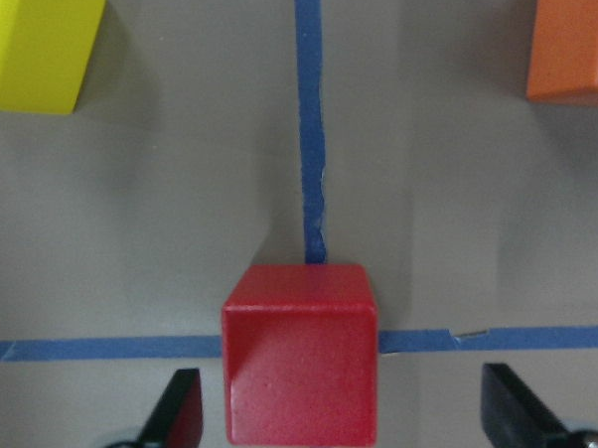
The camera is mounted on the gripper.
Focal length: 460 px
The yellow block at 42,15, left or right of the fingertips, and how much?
9.6 cm to the left.
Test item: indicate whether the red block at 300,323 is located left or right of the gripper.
Left.
